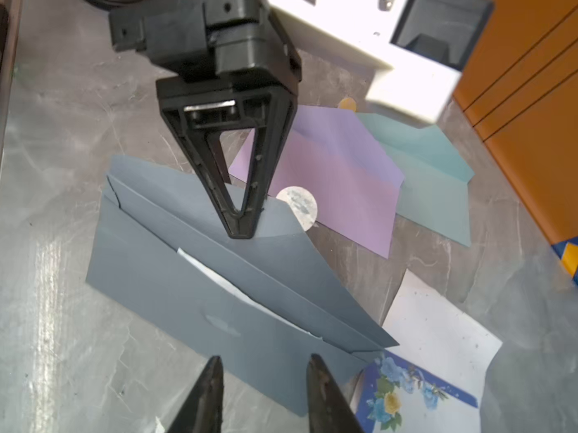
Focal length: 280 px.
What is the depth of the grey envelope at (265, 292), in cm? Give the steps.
Real size ≈ 21.4 cm
Endpoints: (103, 191), (370, 358)
Size in pixels = √((370 - 103)² + (358 - 191)²) = 315 px
Distance = focal length × real size / size in pixels = 280 × 21.4 / 315 = 19.0 cm
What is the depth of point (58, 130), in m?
0.30
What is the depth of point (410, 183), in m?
0.41
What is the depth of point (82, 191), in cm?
28.2
